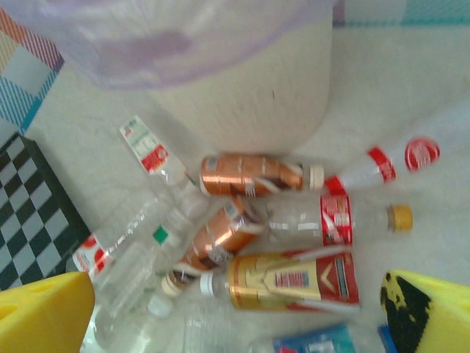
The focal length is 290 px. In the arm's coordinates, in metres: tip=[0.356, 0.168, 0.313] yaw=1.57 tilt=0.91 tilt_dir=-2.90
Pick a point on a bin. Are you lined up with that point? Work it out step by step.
Bin: at (242, 88)
Going straight down, the gripper lands at: (304, 298)
Gap right in the picture ~ -0.027 m
Gap up in the picture ~ 0.180 m
Picture right, in the arm's axes = (cos(yaw), sin(yaw)) = (cos(1.57), sin(1.57)) = (0.001, 1.000)
Picture up, in the arm's axes = (-sin(yaw), cos(yaw)) = (-1.000, 0.001)
Move = gap right * picture right + gap up * picture up = -0.027 * (0.001, 1.000) + 0.180 * (-1.000, 0.001) = (-0.180, -0.027) m
Goal = tip + move = (0.356, 0.168) + (-0.180, -0.027) = (0.176, 0.141) m
Length of the move = sqrt((-0.180)**2 + (-0.027)**2) = 0.182 m
Lined up (within 0.02 m)? 0.182 >= 0.02, so no
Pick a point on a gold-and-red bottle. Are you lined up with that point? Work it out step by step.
Gold-and-red bottle: at (294, 279)
Going straight down, the gripper lands at: (304, 298)
Gap right in the picture ~ -0.008 m
Gap up in the picture ~ 0.019 m
Picture right, in the arm's axes = (cos(yaw), sin(yaw)) = (cos(1.57), sin(1.57)) = (0.001, 1.000)
Picture up, in the arm's axes = (-sin(yaw), cos(yaw)) = (-1.000, 0.001)
Move = gap right * picture right + gap up * picture up = -0.008 * (0.001, 1.000) + 0.019 * (-1.000, 0.001) = (-0.019, -0.008) m
Goal = tip + move = (0.356, 0.168) + (-0.019, -0.008) = (0.337, 0.160) m
Length of the move = sqrt((-0.019)**2 + (-0.008)**2) = 0.021 m
Lined up (within 0.02 m)? 0.021 >= 0.02, so no
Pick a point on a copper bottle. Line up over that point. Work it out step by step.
Copper bottle: at (249, 176)
Going straight down, the gripper lands at: (304, 298)
Gap right in the picture ~ -0.055 m
Gap up in the picture ~ 0.147 m
Picture right, in the arm's axes = (cos(yaw), sin(yaw)) = (cos(1.57), sin(1.57)) = (0.001, 1.000)
Picture up, in the arm's axes = (-sin(yaw), cos(yaw)) = (-1.000, 0.001)
Move = gap right * picture right + gap up * picture up = -0.055 * (0.001, 1.000) + 0.147 * (-1.000, 0.001) = (-0.147, -0.055) m
Goal = tip + move = (0.356, 0.168) + (-0.147, -0.055) = (0.209, 0.113) m
Length of the move = sqrt((-0.147)**2 + (-0.055)**2) = 0.157 m
Lined up before moving (within 0.02 m)? 0.157 >= 0.02, so no
